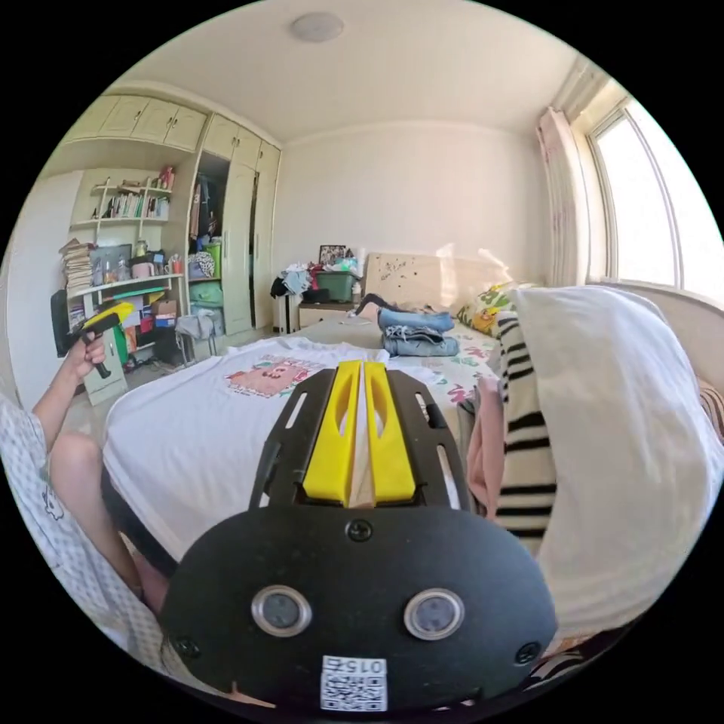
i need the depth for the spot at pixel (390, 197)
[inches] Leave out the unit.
91.8
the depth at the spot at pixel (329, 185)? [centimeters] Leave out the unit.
245.9
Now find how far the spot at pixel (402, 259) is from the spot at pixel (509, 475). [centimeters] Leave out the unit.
289.2
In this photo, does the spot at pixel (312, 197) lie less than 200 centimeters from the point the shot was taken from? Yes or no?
no
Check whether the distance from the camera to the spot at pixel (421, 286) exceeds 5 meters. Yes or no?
no
